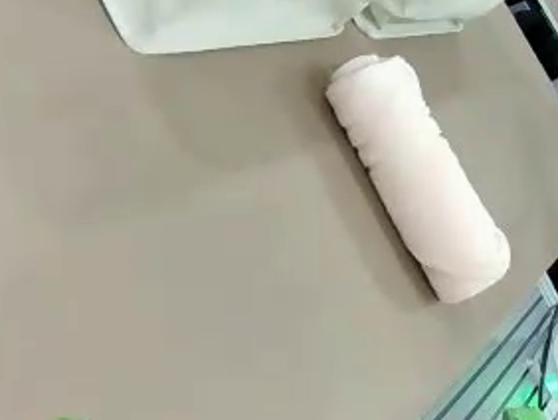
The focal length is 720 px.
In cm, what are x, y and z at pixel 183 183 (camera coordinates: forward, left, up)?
(44.7, 6.0, 1.7)

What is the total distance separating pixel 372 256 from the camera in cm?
56.1

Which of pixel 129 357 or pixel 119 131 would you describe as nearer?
pixel 129 357

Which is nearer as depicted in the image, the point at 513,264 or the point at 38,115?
the point at 38,115

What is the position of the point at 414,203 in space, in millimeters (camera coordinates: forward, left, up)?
(564, -108, 6)

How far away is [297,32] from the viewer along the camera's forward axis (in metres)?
0.603

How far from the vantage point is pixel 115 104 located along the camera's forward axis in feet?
1.430

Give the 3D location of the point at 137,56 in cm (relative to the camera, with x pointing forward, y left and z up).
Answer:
(46.8, 9.5, 10.3)

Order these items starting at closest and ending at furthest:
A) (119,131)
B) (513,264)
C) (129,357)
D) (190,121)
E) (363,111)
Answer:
(129,357), (119,131), (190,121), (363,111), (513,264)

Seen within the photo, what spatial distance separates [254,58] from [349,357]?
24.5cm

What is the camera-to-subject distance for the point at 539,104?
105.8 cm

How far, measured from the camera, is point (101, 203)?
1.302ft

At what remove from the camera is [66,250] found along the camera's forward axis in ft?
1.201

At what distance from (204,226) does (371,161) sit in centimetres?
18.9

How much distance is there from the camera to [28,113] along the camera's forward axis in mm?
386

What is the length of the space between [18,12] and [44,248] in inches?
6.06

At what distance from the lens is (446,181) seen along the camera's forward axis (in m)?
0.564

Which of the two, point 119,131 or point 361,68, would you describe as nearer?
point 119,131

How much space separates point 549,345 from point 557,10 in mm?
1258

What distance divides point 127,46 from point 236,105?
0.096m

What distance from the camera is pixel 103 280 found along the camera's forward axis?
375 mm

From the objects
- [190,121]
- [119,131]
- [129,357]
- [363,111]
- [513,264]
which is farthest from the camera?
[513,264]

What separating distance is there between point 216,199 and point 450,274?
210mm
